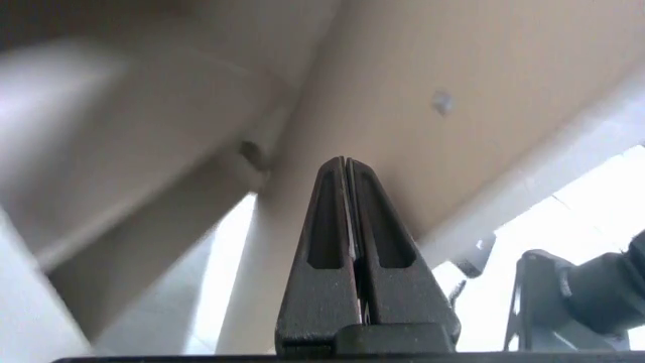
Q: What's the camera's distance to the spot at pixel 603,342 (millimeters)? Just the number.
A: 390
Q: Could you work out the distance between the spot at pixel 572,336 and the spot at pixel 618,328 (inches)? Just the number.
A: 2.0
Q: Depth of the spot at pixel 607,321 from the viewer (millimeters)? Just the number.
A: 390
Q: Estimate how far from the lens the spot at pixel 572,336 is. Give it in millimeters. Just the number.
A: 393
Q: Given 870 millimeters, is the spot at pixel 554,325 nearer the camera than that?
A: Yes.
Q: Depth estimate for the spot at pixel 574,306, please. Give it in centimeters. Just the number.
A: 41.1
